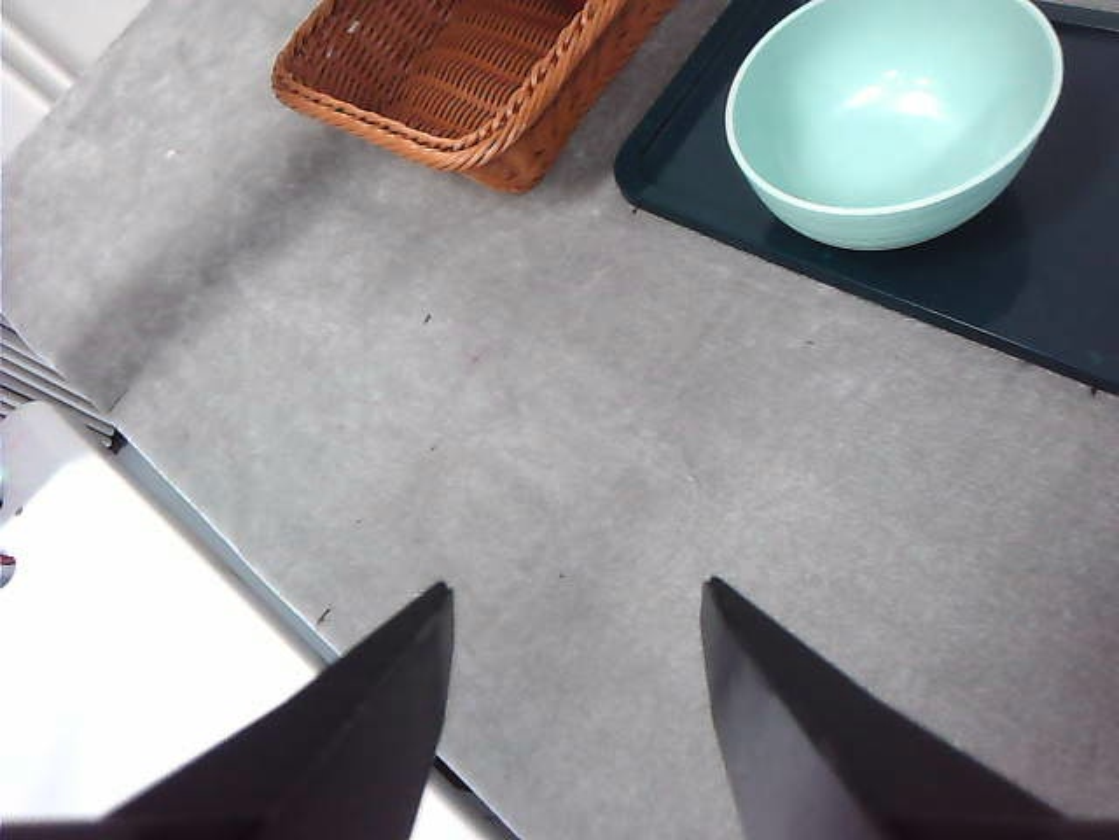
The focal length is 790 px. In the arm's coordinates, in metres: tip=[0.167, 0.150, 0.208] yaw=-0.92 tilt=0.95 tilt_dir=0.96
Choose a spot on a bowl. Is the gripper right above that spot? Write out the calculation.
Bowl: pixel (892, 114)
Spot straight below the gripper: (784, 752)
Error right in the picture: about 0.083 m
Error up in the picture: about 0.261 m
Picture right, in the arm's axes = (cos(yaw), sin(yaw)) = (cos(-0.92), sin(-0.92)) = (0.606, -0.796)
Picture up, in the arm's axes = (-sin(yaw), cos(yaw)) = (0.796, 0.606)
Move = error right * picture right + error up * picture up = 0.083 * (0.606, -0.796) + 0.261 * (0.796, 0.606) = (0.258, 0.092) m
Target = tip + move = (0.167, 0.150) + (0.258, 0.092) = (0.425, 0.242) m
Distance to move = sqrt(0.258^2 + 0.092^2) = 0.274 m
Lined up (within 0.02 m)? 0.274 >= 0.02, so no
